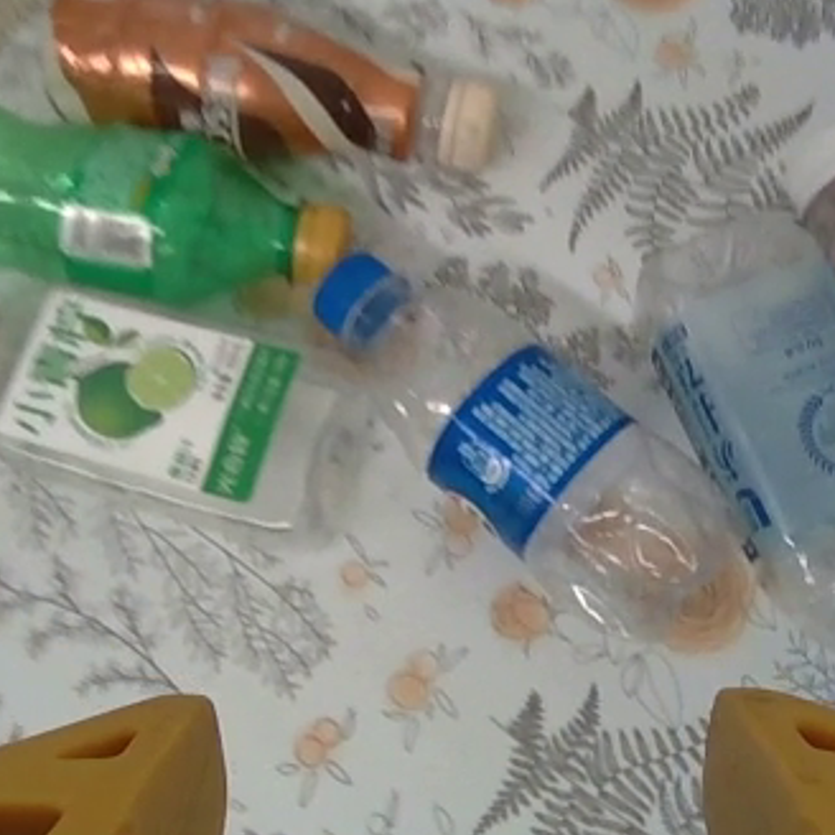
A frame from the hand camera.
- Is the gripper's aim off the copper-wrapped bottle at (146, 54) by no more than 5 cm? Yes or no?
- no
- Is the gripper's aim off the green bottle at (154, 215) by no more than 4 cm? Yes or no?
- no
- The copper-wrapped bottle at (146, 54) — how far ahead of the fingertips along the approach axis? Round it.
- about 0.30 m
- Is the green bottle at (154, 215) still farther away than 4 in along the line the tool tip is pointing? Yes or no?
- yes
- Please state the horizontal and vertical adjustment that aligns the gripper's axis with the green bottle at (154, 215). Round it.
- 0.10 m to the left and 0.03 m down
